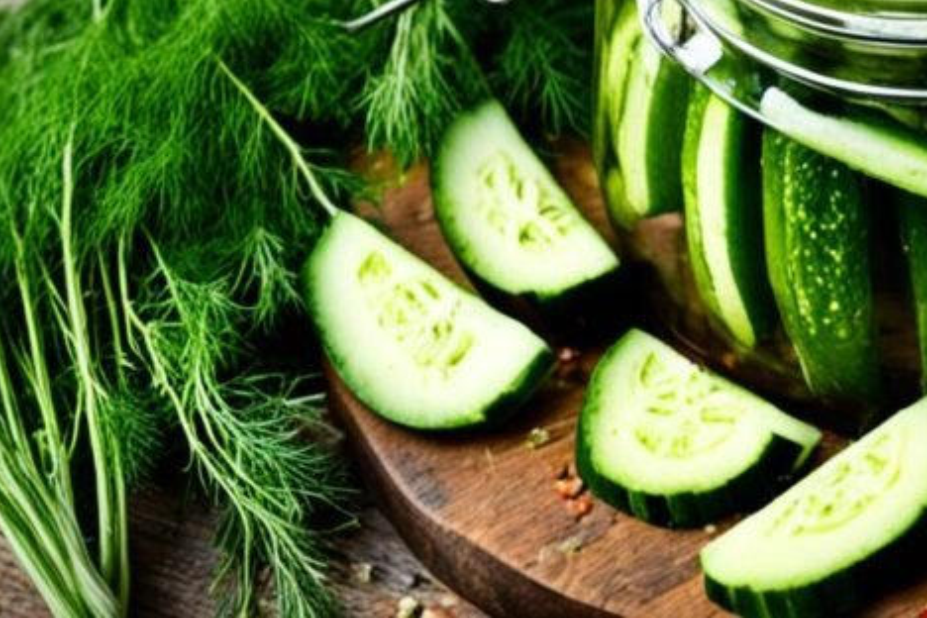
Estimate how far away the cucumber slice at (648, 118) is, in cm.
74.1
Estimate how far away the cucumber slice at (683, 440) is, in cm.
75.0
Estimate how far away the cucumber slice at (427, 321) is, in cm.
76.9
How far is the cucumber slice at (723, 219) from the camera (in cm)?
72.7
